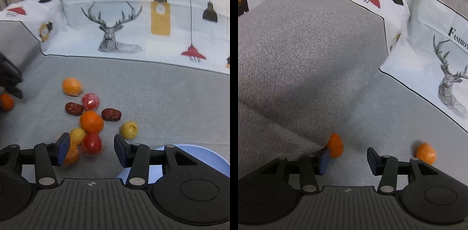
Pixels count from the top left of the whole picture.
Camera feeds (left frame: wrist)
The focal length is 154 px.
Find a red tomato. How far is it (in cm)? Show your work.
Pixel: (91, 144)
Opposite edges: (90, 155), (93, 133)
Size in the image = sqrt((93 - 90)**2 + (155 - 133)**2) = 22 px
Physical size ~ 3.1 cm
Depth = focal length * physical size / size in the image = 154 * 3.1 / 22 = 21.7 cm
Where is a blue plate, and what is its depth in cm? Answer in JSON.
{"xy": [216, 160], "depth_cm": 14.8}
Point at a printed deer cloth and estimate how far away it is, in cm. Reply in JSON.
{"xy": [134, 25], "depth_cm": 41.3}
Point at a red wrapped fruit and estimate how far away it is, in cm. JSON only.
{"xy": [90, 102], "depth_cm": 26.2}
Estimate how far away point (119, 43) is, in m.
0.43
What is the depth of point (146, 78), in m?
0.32
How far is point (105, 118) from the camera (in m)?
0.25
